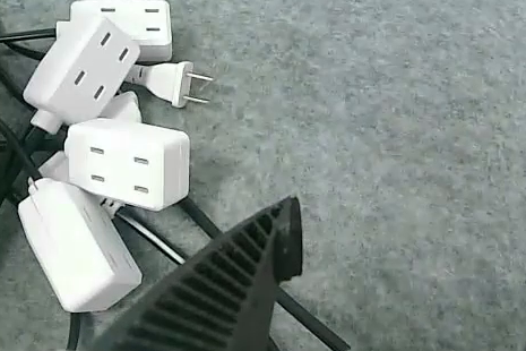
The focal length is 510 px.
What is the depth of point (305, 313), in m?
0.215
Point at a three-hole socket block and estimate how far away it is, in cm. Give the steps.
Pixel: (82, 69)
Endpoints: (46, 120), (116, 25)
Size in pixels = √((116 - 46)² + (120 - 25)²) = 118 px
True size ≈ 5.3 cm
Distance = focal length · true size / size in pixels = 510 · 5.3 / 118 = 22.9 cm
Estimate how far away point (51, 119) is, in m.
0.228
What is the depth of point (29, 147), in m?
0.234
